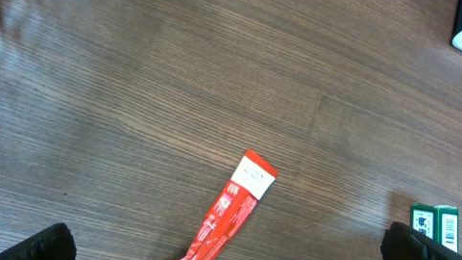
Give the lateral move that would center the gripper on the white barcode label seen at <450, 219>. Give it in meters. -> 0.205 meters right.
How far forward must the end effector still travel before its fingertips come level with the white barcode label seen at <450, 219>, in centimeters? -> About 15.0 centimeters.
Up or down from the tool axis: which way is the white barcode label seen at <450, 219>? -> Down.
